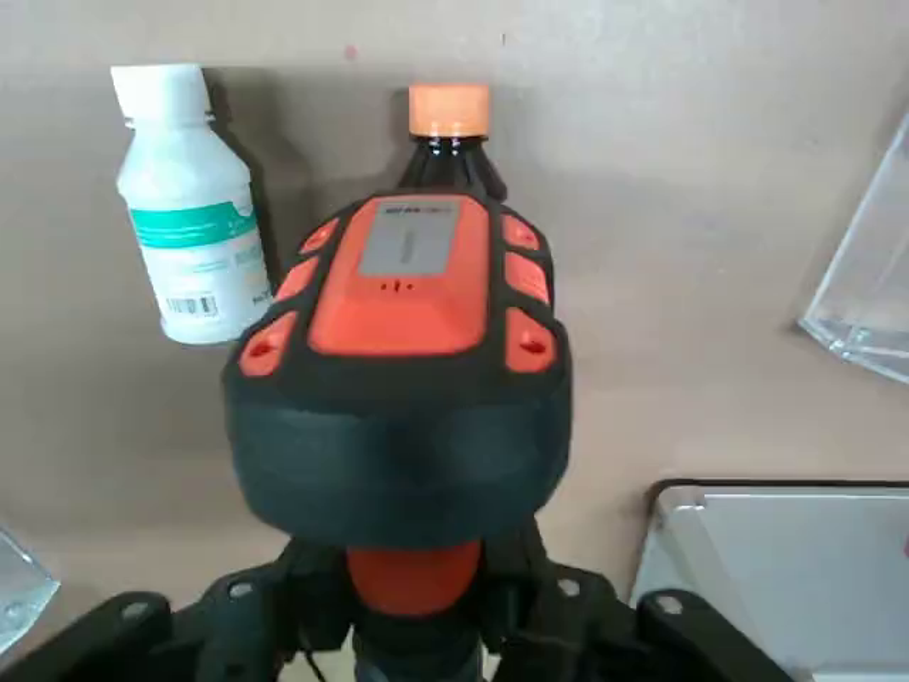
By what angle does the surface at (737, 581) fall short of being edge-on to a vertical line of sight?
2°
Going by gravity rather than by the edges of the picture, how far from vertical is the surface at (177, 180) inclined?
66°
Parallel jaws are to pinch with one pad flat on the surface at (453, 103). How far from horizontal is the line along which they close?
83°
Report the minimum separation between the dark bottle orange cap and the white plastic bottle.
2.5 inches
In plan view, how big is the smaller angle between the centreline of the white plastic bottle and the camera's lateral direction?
88°
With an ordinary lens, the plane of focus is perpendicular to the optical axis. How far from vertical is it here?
62°
